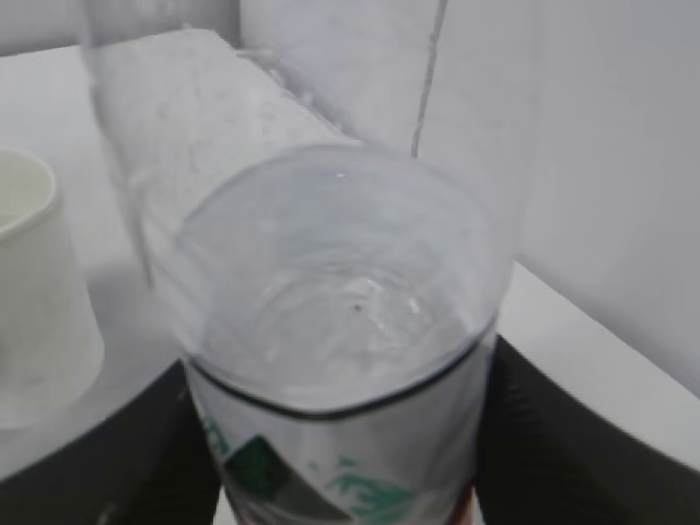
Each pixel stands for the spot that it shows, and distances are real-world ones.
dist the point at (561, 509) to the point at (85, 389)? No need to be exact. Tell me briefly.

I get 282 mm.

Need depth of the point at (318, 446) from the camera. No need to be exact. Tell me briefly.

Somewhere near 69 mm.

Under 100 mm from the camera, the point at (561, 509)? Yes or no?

yes

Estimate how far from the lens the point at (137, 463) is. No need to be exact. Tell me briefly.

About 69 mm from the camera.

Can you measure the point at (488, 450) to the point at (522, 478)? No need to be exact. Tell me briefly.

Roughly 17 mm.

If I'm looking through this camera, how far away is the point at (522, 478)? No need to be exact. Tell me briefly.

About 79 mm from the camera.

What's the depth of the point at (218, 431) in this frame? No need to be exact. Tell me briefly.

Estimated at 81 mm.

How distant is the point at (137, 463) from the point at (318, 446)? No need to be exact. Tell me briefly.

Straight line: 23 mm.

